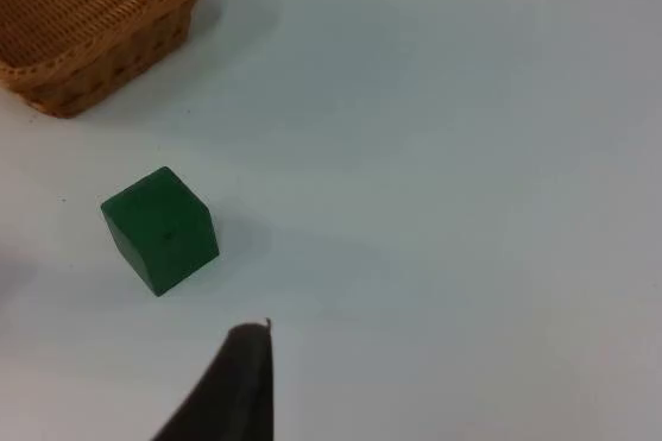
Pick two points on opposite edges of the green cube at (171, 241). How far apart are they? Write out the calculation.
Actual size ≈ 6.7 cm
Opposite edges: (132, 184), (193, 273)
Size in pixels = sqrt((193 - 132)^2 + (273 - 184)^2) = 108 px
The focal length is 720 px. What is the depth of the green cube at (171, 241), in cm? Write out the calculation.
Distance = focal length * actual size / size in pixels = 720 * 6.7 / 108 = 44.7 cm
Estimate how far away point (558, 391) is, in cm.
40.3
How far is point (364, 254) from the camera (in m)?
0.467
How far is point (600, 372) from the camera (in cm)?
40.9
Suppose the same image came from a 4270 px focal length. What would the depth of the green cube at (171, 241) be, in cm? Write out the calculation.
Distance = focal length * actual size / size in pixels = 4270 * 6.7 / 108 = 264.9 cm
